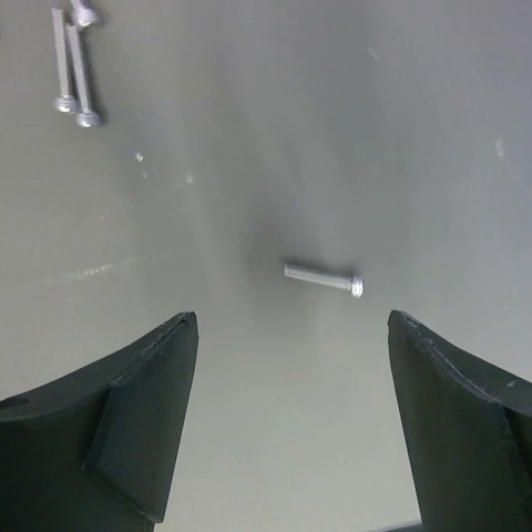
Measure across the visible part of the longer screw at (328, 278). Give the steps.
Real span: about 3.7 cm
Opposite edges: (284, 265), (362, 289)
Apparent span = sqrt((362 - 284)^2 + (289 - 265)^2) = 82 px
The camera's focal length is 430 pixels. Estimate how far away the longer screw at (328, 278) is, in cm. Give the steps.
Distance = focal length * real span / apparent span = 430 * 3.7 / 82 = 19.4 cm
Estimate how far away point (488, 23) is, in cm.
16.4
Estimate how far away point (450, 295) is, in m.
0.199
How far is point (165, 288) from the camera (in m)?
0.190
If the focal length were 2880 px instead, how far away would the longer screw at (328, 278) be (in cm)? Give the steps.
Distance = focal length * real span / apparent span = 2880 * 3.7 / 82 = 130.0 cm
